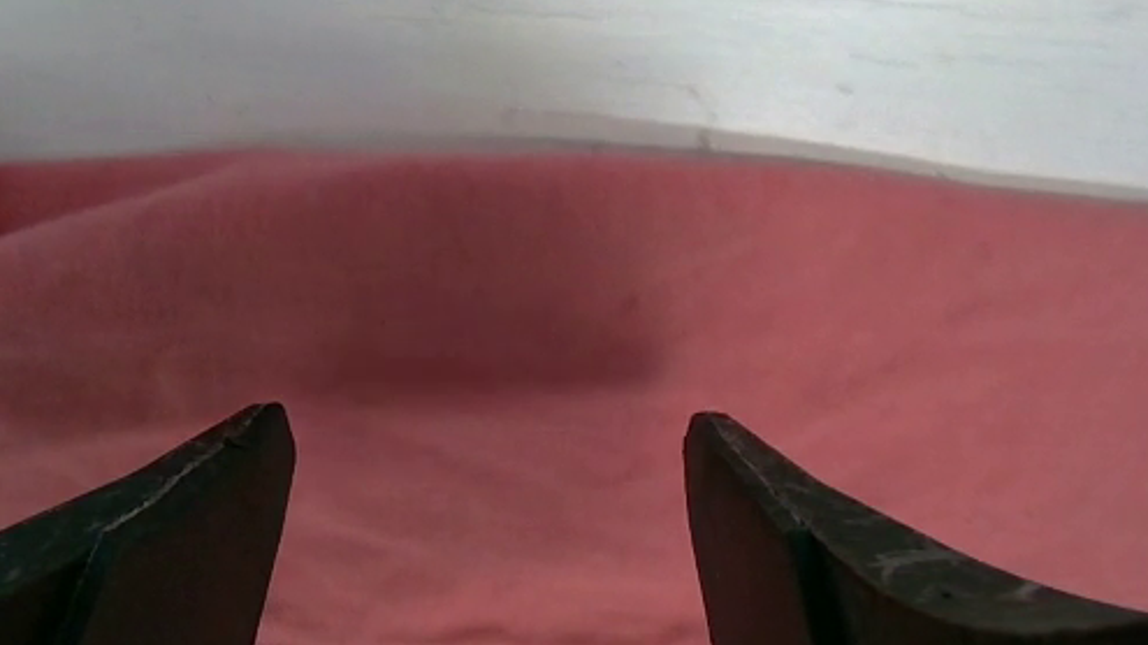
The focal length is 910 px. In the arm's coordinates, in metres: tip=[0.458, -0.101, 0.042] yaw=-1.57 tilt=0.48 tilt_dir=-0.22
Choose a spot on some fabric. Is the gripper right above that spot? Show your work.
Fabric: at (490, 337)
Where the gripper would land: (476, 386)
Error right in the image ≈ 0.002 m
Error up in the image ≈ 0.010 m
Image right, in the arm's axes = (cos(yaw), sin(yaw)) = (cos(-1.57), sin(-1.57)) = (0.001, -1.000)
Image up, in the arm's axes = (-sin(yaw), cos(yaw)) = (1.000, 0.001)
Move = error right * image right + error up * image up = 0.002 * (0.001, -1.000) + 0.010 * (1.000, 0.001) = (0.010, -0.002) m
Target = tip + move = (0.458, -0.101) + (0.010, -0.002) = (0.468, -0.103) m
Distance to move = sqrt(0.010^2 + (-0.002)^2) = 0.010 m
Lined up (within 0.02 m)? 0.010 < 0.02, so yes
